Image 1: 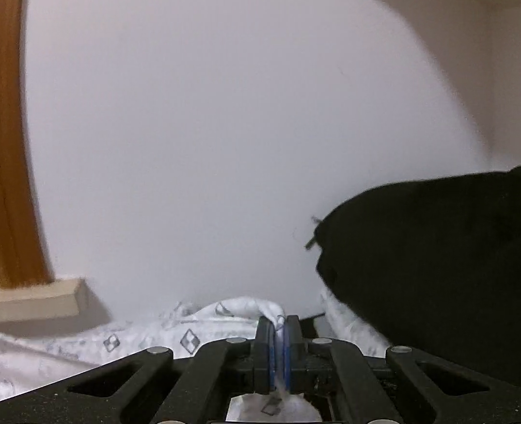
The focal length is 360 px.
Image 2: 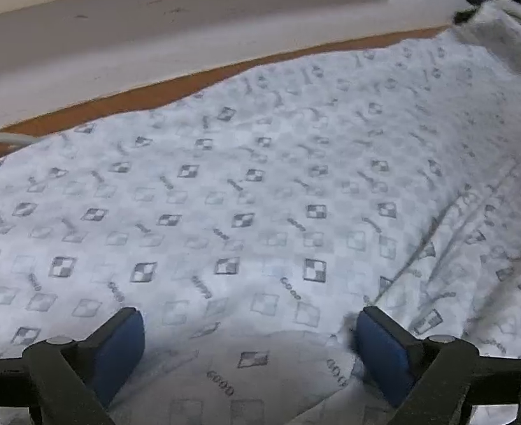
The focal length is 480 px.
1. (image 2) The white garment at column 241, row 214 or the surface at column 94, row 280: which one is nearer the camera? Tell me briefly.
The closer one is the surface at column 94, row 280.
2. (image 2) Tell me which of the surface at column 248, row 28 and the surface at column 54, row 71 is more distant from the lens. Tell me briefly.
The surface at column 248, row 28 is more distant.
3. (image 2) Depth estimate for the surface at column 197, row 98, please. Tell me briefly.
Roughly 11.6 inches from the viewpoint.
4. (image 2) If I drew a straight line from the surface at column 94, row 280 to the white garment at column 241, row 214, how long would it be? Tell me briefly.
Approximately 2.7 inches.
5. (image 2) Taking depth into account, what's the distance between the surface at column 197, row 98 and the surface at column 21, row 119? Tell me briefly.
It's about 4.8 inches.
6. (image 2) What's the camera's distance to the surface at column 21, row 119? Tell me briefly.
That's 11.3 inches.
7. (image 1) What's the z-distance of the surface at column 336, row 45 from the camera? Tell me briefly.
The surface at column 336, row 45 sits about 14.6 inches away.
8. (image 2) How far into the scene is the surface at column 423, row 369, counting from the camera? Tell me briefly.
I'd estimate 4.2 inches.
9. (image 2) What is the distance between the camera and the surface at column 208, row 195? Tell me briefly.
Close to 8.3 inches.
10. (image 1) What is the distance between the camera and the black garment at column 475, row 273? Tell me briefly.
Looks like 8.9 inches.
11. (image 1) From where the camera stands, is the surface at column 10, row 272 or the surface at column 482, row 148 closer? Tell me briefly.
The nearer one is the surface at column 10, row 272.
